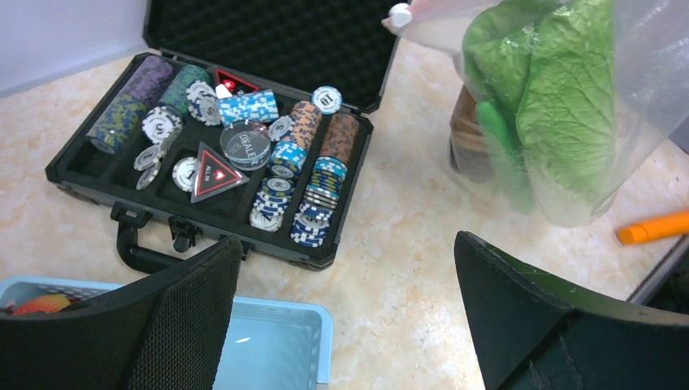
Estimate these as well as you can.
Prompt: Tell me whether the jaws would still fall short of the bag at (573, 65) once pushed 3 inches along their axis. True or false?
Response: True.

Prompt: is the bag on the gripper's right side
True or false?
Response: True.

